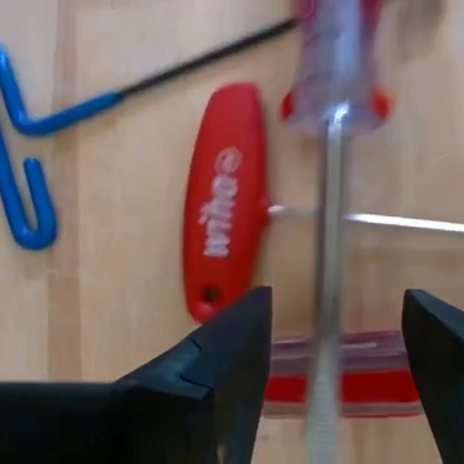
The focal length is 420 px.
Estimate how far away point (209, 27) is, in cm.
14.4
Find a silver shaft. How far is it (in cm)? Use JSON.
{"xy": [324, 392], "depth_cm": 12.1}
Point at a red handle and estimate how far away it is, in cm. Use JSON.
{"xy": [226, 200], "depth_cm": 12.5}
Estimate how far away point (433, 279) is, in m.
0.132
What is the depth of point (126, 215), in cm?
14.5
